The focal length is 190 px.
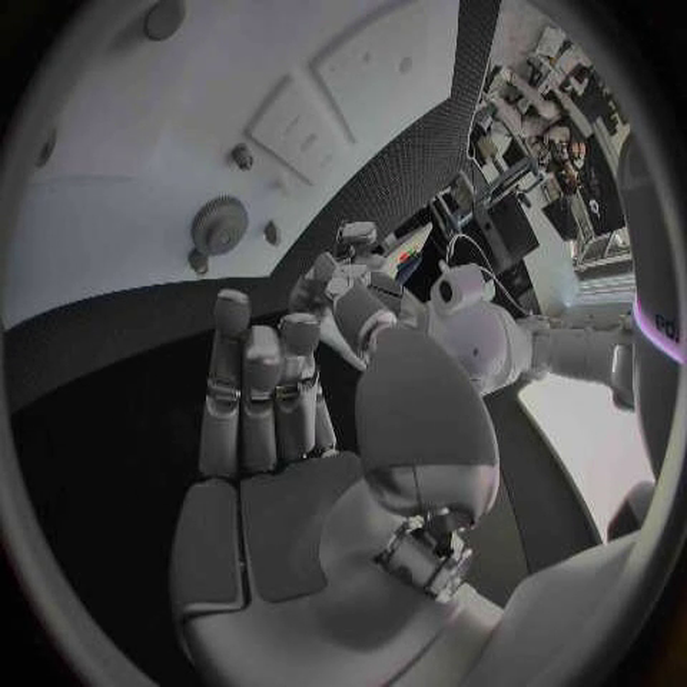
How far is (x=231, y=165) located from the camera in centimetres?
11.7

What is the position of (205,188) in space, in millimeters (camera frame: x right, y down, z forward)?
(-109, -102, 117)

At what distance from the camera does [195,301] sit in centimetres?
23.2

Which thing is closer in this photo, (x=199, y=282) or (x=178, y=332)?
(x=199, y=282)

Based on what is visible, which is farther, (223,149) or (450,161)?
(450,161)

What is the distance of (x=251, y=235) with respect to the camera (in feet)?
0.686

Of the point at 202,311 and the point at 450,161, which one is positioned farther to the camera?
the point at 450,161

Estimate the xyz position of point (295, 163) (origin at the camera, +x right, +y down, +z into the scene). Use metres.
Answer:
(-0.042, -0.142, 0.157)

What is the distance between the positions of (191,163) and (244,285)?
211 millimetres

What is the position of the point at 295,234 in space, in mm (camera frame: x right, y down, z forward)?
(-65, -134, 274)

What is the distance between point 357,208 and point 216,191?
0.253 metres

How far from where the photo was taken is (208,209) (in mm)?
131

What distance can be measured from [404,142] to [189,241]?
0.297 meters

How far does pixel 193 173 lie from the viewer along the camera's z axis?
0.327ft

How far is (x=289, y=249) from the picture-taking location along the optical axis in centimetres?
30.4

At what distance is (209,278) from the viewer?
0.706 feet

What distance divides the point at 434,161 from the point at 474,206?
2.563 feet

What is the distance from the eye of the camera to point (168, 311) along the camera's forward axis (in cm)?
19.9

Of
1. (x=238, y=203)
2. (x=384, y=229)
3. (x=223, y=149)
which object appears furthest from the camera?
(x=384, y=229)

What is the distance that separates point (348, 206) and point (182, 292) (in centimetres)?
27.6

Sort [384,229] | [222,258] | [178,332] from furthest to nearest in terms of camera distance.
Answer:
1. [384,229]
2. [178,332]
3. [222,258]

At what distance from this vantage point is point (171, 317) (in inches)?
8.33

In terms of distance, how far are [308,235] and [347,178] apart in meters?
0.103
